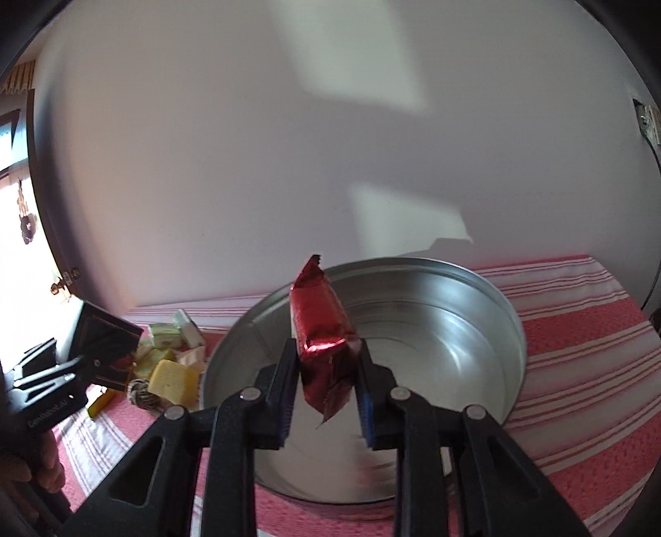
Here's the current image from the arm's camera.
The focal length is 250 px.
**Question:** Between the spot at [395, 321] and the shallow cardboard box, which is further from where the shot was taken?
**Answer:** shallow cardboard box not visible

**Question:** Point to a red foil snack packet, then give the depth in cm.
**Answer:** [324, 330], 10.0 cm

